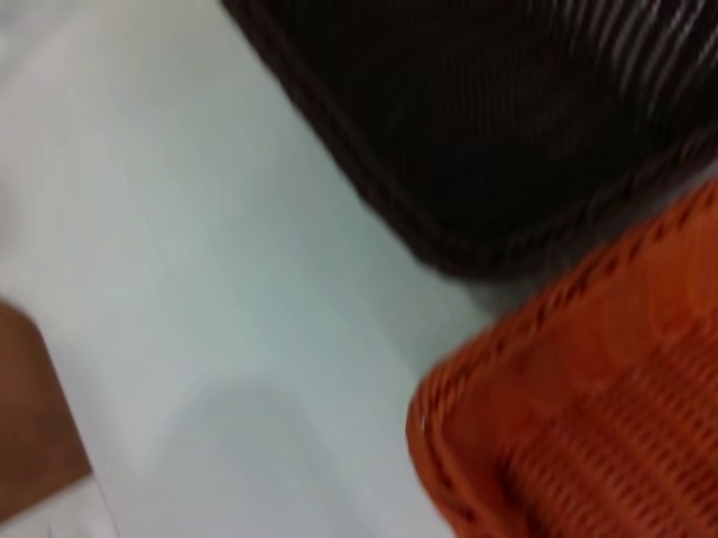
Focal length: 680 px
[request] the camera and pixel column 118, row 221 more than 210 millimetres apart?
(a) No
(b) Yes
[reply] b
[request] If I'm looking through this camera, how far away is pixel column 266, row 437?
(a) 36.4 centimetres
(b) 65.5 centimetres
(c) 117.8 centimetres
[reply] a
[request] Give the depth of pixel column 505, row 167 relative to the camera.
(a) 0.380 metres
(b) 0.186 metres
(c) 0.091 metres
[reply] a
